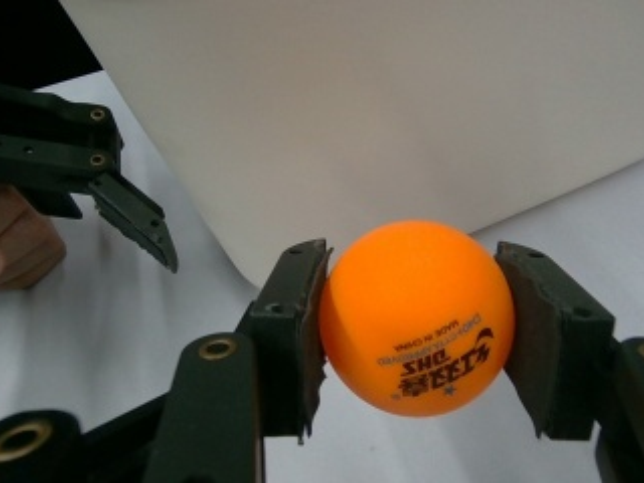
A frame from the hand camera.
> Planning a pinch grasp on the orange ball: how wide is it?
3.3cm.
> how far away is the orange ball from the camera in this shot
6.5cm.
